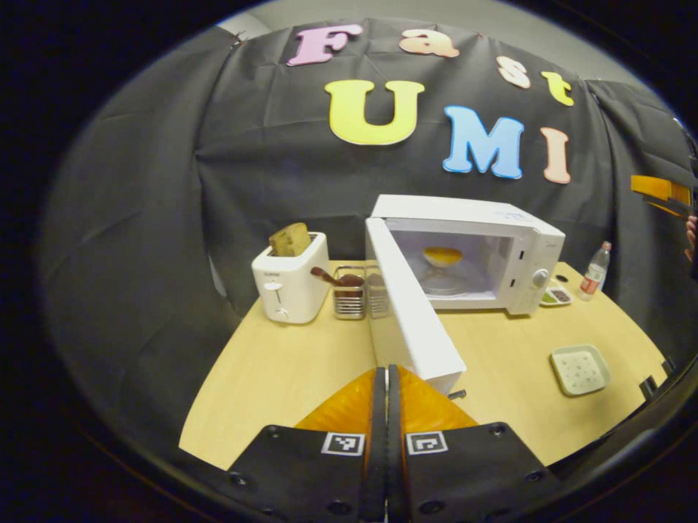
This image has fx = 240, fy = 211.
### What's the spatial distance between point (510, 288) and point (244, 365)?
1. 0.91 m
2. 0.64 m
2

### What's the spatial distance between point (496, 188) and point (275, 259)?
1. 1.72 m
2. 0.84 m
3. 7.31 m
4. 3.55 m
2

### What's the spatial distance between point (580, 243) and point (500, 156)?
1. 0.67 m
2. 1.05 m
1

